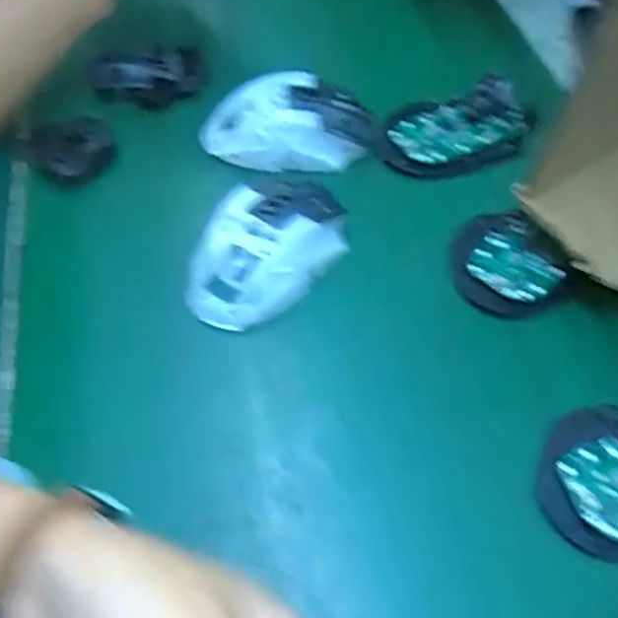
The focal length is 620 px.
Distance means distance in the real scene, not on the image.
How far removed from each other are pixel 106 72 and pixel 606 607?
45.7 cm

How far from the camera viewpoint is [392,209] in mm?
399

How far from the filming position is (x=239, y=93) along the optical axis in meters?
0.423

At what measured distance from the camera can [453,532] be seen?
293 mm

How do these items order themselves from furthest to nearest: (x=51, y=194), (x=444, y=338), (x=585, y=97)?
(x=51, y=194) → (x=444, y=338) → (x=585, y=97)

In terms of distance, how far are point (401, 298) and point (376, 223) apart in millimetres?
55

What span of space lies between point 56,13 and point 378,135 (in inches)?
9.68

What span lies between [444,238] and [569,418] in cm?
12.9

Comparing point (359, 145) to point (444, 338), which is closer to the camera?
point (444, 338)

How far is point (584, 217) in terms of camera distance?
0.363 meters

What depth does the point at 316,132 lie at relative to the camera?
41.4 centimetres

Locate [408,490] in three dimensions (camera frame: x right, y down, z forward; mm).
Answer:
(49, 89, 305)

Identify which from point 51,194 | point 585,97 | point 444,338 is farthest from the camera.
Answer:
point 51,194

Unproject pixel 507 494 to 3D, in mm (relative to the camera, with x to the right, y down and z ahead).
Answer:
(97, 91, 305)

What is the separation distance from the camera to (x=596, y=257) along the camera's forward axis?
355 millimetres

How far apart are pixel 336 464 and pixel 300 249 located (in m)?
0.121

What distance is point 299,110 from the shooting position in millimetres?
408

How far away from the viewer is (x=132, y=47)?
0.473 metres

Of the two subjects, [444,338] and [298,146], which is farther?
[298,146]

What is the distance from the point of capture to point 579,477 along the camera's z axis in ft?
0.974

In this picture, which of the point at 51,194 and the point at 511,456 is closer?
the point at 511,456

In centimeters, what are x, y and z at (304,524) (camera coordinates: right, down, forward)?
(-0.2, 10.1, 28.9)

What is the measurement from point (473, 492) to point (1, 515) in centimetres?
21.0
